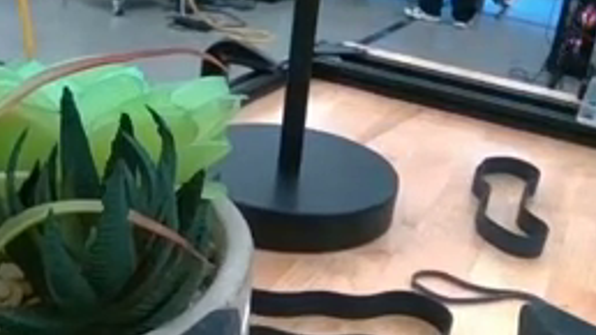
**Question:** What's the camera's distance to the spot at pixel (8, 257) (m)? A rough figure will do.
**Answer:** 0.19

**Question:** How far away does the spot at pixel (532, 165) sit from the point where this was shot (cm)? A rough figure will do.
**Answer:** 64

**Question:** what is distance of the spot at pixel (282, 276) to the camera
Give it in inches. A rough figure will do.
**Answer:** 17

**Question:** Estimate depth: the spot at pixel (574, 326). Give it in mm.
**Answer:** 93

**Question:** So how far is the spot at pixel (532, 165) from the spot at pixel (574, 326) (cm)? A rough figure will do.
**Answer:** 57

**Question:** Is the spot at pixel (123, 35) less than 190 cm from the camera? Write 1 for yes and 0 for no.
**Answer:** 0

